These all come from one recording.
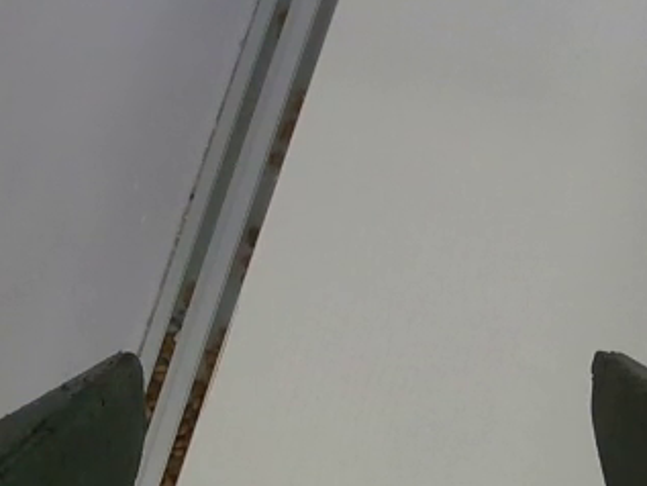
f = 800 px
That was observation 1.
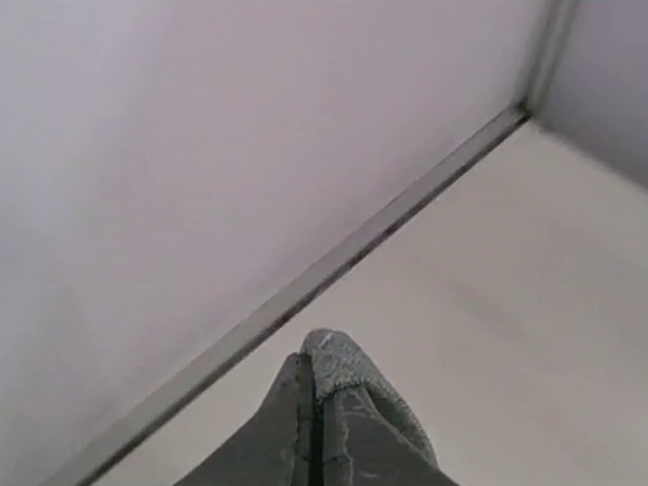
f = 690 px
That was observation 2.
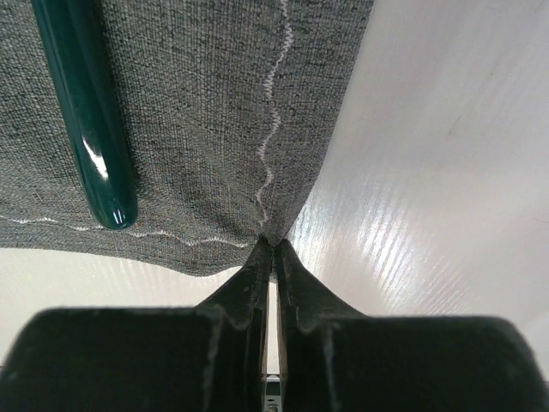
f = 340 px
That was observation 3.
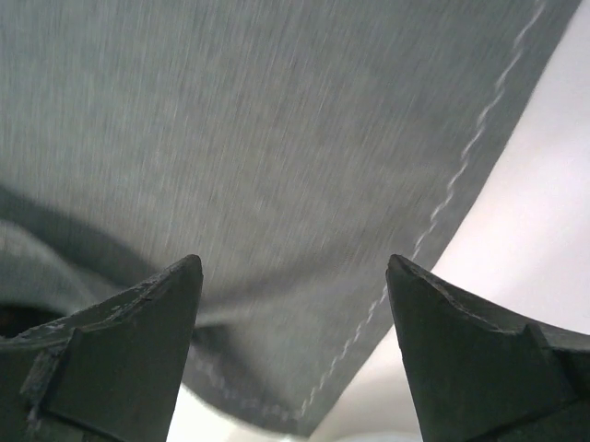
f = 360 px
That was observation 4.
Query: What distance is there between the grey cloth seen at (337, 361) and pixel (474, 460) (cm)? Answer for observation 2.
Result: approx. 46.3 cm
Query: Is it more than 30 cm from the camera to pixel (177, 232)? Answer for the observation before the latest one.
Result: no
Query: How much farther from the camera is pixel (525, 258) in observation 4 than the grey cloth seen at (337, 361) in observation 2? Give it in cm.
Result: 12.0 cm
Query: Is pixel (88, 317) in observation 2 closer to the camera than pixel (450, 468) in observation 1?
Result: no
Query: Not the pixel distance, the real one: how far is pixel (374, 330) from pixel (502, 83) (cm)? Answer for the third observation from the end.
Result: approx. 33.7 cm
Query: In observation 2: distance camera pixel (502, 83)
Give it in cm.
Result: approx. 78.3 cm
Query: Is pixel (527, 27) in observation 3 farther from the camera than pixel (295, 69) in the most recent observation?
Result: no
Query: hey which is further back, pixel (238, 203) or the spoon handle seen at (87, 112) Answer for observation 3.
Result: pixel (238, 203)
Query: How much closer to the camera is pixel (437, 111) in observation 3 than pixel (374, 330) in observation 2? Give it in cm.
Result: 53.0 cm
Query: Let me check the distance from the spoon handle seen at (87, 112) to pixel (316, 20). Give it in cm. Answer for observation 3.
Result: approx. 6.9 cm
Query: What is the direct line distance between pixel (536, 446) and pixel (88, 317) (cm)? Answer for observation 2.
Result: approx. 37.2 cm
